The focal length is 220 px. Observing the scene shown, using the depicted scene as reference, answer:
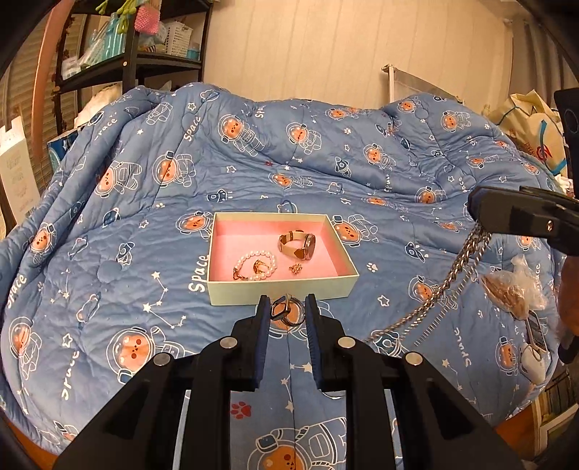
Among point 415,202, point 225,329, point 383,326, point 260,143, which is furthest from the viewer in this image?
point 415,202

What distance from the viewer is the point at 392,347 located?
0.25 m

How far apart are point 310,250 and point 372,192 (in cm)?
37.9

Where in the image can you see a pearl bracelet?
(255, 266)

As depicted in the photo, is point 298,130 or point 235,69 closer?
point 298,130

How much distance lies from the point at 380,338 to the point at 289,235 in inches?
8.93

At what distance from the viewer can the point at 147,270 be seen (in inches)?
11.30

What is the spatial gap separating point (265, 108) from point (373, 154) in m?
0.36

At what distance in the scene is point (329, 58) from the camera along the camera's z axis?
98.4cm

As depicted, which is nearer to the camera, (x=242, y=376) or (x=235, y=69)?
(x=242, y=376)

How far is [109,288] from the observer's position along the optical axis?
0.25m

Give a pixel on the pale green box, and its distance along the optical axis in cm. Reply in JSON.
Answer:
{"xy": [282, 289], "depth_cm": 27.3}

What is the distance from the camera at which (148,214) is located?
15.14 inches

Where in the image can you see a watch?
(299, 244)

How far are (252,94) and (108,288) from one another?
1.35 metres

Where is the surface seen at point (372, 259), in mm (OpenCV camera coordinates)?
(153, 28, 383)

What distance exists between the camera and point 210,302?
0.27 meters

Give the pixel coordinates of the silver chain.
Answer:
[447,280]

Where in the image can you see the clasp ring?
(281, 310)

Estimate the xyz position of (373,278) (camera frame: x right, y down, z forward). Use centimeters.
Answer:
(14.0, 5.8, 34.6)

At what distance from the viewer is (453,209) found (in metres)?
0.52

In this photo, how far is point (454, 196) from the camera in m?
0.53

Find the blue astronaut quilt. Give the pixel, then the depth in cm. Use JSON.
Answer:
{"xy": [145, 253], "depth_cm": 31.0}
